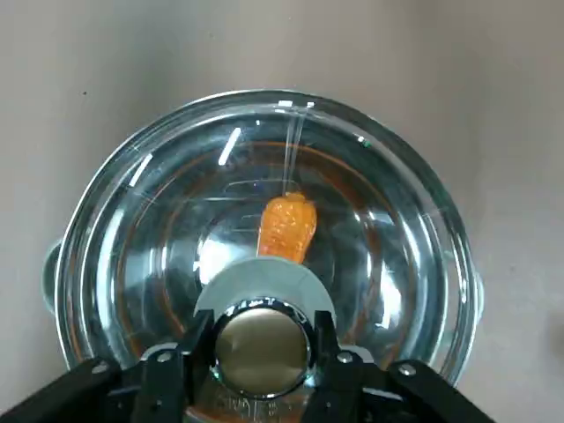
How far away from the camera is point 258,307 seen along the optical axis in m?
0.14

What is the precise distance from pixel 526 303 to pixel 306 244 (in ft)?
0.93

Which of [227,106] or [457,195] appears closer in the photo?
[227,106]

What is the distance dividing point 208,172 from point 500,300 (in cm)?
34.4

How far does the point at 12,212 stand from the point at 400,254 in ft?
1.23

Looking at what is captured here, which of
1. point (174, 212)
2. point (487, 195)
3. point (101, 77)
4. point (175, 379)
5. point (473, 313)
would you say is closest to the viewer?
point (175, 379)

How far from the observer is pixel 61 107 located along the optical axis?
0.34 meters

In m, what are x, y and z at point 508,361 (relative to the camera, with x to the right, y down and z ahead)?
(0.252, 0.163, 0.379)

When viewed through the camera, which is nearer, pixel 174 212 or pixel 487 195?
pixel 174 212

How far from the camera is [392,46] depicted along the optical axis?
35.8 centimetres

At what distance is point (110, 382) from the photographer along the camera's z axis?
0.10 metres

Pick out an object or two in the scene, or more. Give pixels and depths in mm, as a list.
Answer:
- knob (261, 346): 136 mm

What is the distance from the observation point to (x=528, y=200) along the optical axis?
372 millimetres

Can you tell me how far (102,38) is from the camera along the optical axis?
34.4cm

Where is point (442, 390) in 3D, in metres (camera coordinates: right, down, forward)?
(0.043, 0.047, 0.091)

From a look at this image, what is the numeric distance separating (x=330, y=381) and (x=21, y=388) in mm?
407

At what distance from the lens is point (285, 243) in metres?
0.26

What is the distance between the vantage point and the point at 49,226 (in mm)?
348
